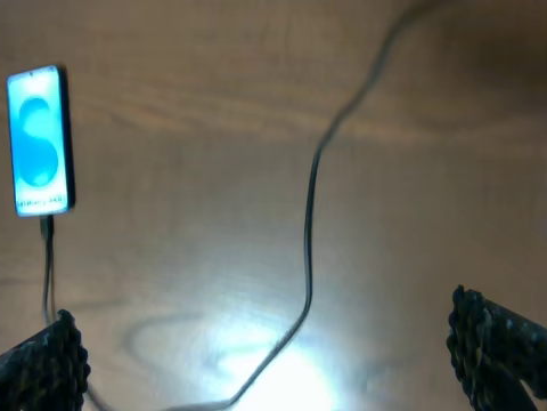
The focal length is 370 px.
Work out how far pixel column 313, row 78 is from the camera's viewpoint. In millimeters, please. 339 mm
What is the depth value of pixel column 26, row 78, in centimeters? 39.3 cm
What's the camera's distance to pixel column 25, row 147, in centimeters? 39.4 cm
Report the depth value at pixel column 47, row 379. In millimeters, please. 81 mm
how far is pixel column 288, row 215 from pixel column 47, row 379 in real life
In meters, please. 0.272 m
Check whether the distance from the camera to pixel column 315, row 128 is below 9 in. no
